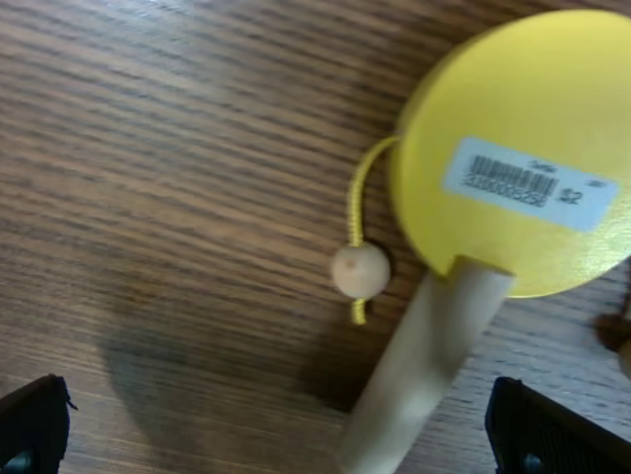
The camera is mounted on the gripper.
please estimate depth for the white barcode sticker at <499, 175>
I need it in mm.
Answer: It's roughly 75 millimetres from the lens.
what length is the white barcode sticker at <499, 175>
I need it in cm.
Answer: Around 2.9 centimetres long.
